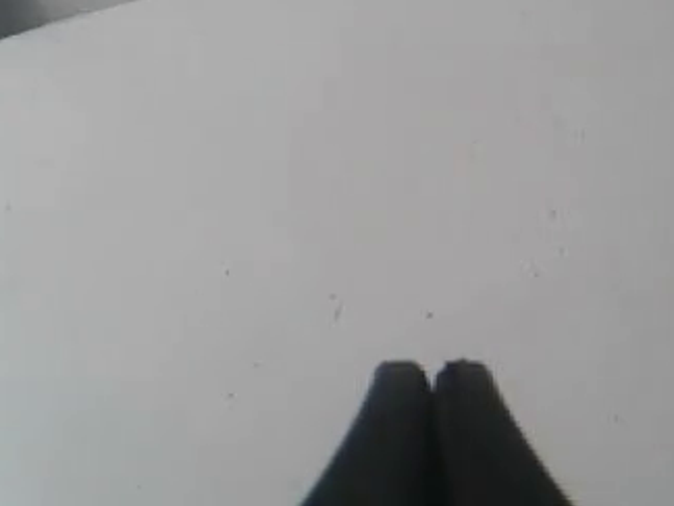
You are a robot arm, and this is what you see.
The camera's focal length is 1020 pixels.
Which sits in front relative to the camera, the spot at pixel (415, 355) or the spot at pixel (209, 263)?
The spot at pixel (415, 355).
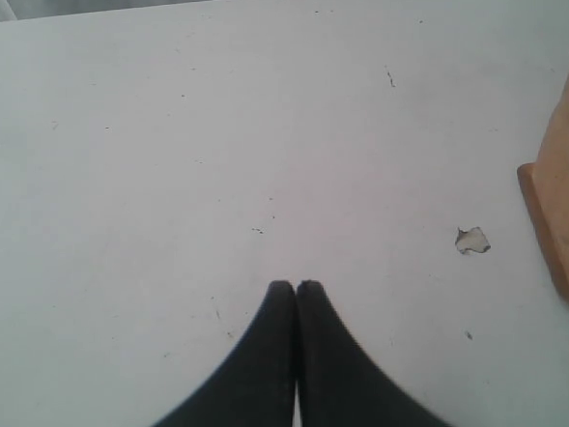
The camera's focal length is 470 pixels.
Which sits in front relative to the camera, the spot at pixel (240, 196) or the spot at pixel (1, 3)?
The spot at pixel (240, 196).
